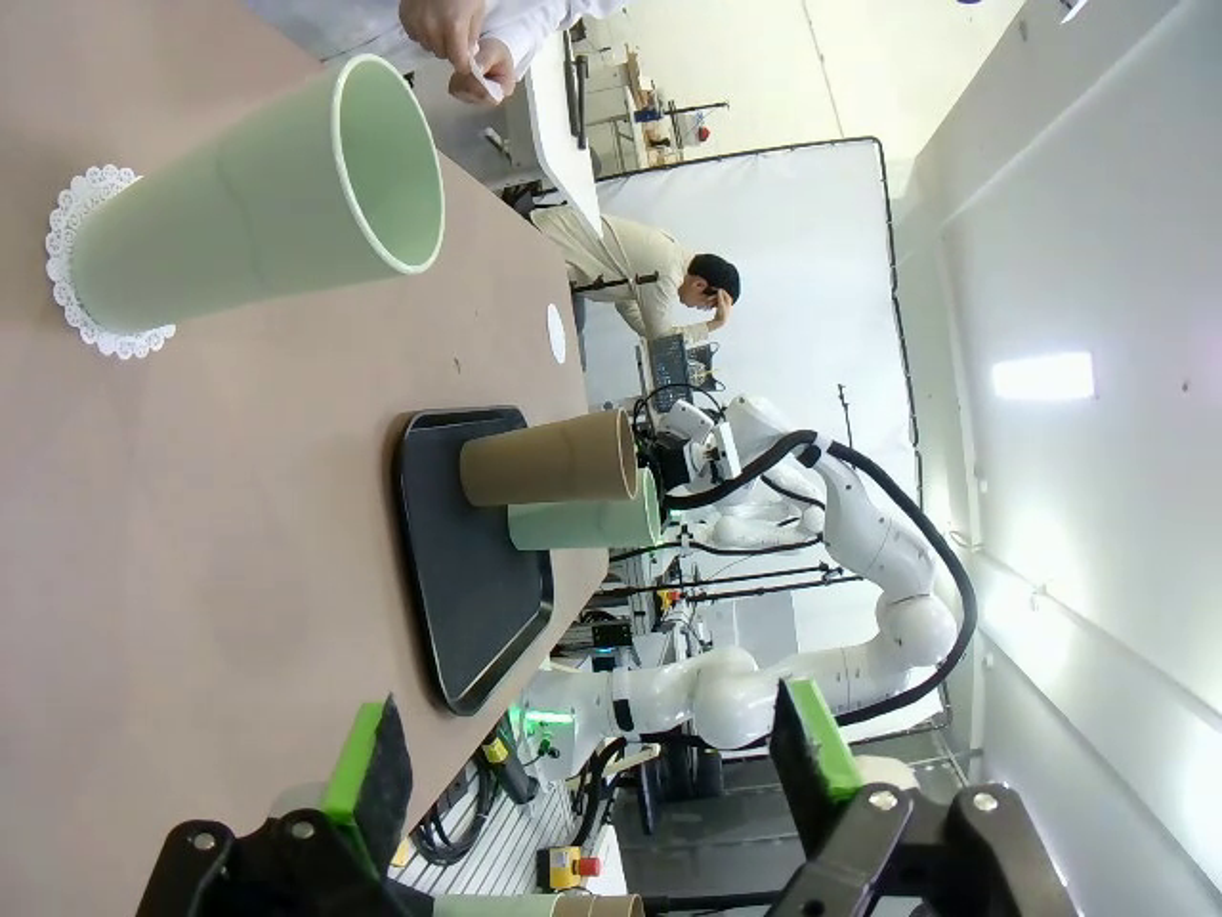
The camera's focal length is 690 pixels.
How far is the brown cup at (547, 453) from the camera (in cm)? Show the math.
Real span ≈ 6.9 cm
Opposite edges: (546, 425), (550, 502)
Span in the image = √((550 - 546)² + (502 - 425)²) = 77 px
Depth = focal length · real span / span in the image = 690 · 6.9 / 77 = 61.8 cm
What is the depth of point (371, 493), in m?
0.488
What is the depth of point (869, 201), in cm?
333.7
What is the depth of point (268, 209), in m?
0.204
